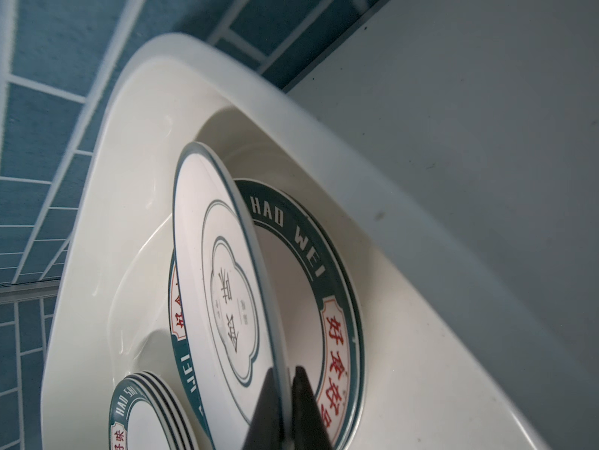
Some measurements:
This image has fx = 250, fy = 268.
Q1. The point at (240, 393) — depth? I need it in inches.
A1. Approximately 6.3 inches

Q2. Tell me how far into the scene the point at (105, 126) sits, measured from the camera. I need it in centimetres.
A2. Approximately 13.0 centimetres

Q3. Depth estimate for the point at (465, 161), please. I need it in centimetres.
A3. Approximately 11.9 centimetres

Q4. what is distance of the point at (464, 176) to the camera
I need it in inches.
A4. Approximately 4.7 inches

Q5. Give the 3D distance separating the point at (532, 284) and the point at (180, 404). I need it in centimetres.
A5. Approximately 27.3 centimetres

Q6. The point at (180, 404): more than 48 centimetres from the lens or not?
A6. No

